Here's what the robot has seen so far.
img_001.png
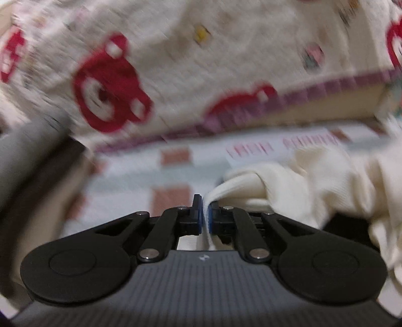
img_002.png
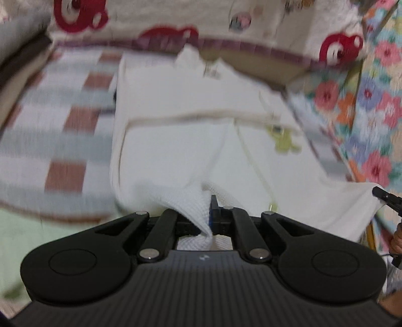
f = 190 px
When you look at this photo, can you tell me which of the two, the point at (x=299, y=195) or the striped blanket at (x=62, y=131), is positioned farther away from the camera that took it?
point at (x=299, y=195)

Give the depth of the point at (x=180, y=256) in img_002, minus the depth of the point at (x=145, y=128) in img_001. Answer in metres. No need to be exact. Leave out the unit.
-0.39

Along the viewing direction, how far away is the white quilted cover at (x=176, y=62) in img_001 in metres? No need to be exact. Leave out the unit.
0.37

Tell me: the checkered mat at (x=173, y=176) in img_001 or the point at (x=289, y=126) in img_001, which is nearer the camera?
checkered mat at (x=173, y=176) in img_001

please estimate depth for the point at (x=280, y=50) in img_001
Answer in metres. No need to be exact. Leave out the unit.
0.36

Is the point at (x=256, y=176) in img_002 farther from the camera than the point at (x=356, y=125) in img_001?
No

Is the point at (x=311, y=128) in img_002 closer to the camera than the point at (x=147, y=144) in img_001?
No

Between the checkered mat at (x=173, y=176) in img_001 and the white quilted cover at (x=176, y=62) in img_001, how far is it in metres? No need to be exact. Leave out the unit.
0.25

